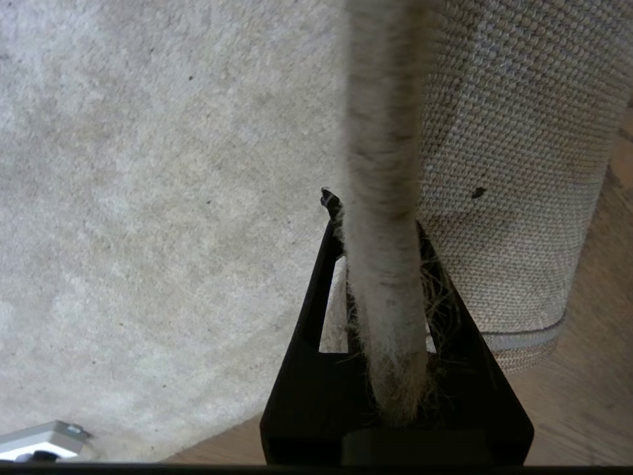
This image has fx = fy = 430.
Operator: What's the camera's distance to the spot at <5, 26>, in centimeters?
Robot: 22.8 centimeters
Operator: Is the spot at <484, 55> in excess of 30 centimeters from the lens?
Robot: nope
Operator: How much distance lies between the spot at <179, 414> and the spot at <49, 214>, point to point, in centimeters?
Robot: 36.1 centimeters
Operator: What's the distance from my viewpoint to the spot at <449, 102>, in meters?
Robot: 0.129 meters
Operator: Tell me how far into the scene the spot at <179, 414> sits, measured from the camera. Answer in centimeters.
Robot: 58.3 centimeters
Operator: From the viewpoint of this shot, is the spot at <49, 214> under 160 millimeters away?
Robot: nope
